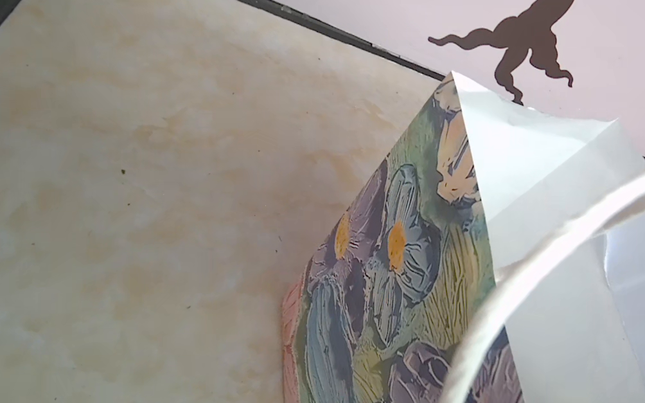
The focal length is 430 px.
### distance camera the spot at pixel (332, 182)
roughly 46.3 cm

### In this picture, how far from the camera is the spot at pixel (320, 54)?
roughly 54.7 cm

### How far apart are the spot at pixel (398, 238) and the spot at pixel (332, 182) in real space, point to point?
roughly 27.1 cm

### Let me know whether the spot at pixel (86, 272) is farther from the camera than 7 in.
yes

